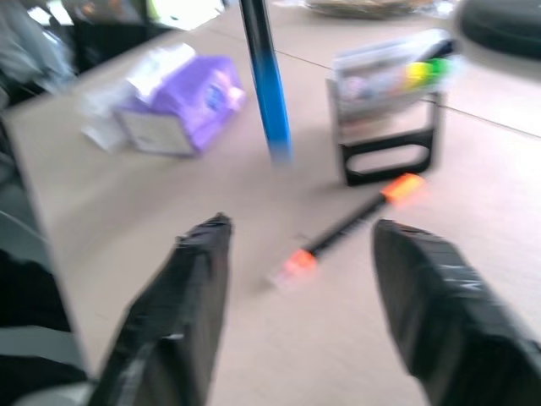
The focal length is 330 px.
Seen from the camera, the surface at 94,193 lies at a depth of 33 cm.
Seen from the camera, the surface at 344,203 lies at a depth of 25 cm.
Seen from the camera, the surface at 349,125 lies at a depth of 25 cm.
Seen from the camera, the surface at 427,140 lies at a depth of 24 cm.
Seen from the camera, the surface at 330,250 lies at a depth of 23 cm.
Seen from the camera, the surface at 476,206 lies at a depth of 23 cm.
